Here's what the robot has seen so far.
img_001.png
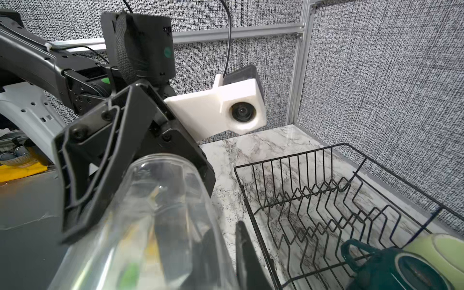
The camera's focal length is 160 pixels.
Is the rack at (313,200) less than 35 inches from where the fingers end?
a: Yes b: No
a
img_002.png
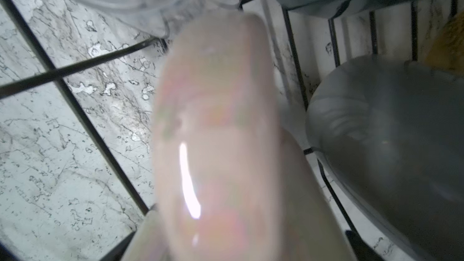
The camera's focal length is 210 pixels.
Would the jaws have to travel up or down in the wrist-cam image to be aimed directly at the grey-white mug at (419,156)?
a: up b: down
a
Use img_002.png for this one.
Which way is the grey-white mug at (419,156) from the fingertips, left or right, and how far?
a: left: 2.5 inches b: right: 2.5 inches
b
